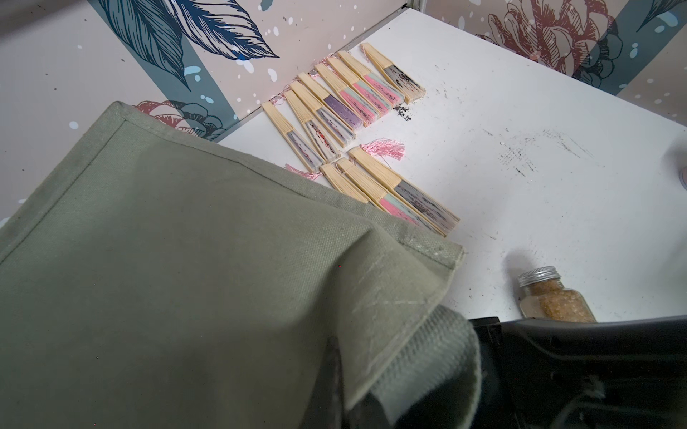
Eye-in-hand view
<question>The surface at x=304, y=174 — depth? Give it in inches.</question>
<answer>16.9 in</answer>
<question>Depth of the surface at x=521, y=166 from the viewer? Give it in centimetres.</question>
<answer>39.9 cm</answer>
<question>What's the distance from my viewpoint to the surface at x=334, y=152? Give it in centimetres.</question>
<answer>43.6 cm</answer>
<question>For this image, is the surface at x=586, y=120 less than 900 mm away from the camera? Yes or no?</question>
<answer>Yes</answer>
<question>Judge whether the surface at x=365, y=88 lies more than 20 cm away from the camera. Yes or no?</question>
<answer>Yes</answer>
